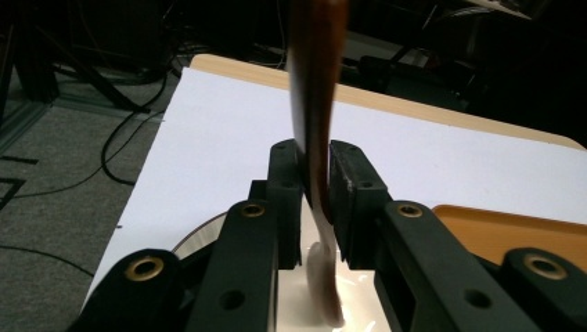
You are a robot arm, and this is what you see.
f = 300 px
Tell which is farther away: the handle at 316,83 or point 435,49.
Point 435,49

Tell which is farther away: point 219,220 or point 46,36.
Point 46,36

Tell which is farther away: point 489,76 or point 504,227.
Point 489,76

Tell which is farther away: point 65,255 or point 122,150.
Point 122,150

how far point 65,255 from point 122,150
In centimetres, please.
Around 43.5 centimetres

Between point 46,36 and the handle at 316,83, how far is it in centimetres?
Around 142.4 centimetres

